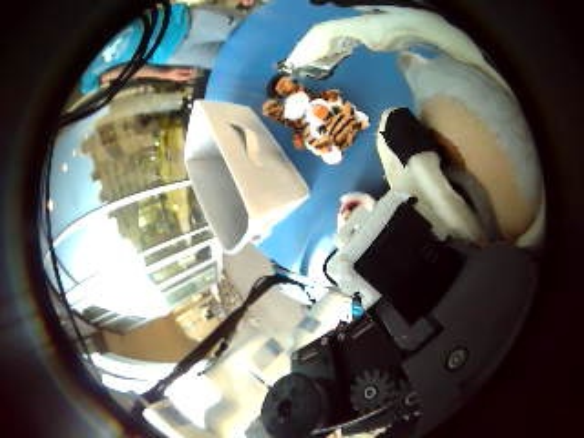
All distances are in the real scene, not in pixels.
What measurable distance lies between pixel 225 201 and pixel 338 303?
463mm

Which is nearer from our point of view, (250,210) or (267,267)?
(250,210)

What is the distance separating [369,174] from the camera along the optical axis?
0.712ft

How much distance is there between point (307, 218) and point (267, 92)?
1.135ft

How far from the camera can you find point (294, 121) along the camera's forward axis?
0.700ft

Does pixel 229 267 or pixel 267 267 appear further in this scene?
pixel 229 267

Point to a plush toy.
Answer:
(475, 146)

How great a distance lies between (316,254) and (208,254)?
3.465 metres

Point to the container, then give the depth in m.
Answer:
[239,172], 0.202 m

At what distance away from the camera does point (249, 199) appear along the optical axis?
195 millimetres

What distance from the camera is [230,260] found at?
308.2cm

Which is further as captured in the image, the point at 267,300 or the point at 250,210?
the point at 267,300

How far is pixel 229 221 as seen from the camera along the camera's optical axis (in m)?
0.383

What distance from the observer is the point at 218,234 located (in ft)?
1.147

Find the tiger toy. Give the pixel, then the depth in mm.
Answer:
(314,117), 173 mm

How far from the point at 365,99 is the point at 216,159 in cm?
47.8

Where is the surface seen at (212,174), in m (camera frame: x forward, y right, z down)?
(0.409, -0.264, -0.137)

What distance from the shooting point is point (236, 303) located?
4.098 meters

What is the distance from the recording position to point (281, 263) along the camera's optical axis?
1.560 ft

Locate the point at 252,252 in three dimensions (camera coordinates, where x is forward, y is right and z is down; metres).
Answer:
(2.209, -0.657, 0.620)
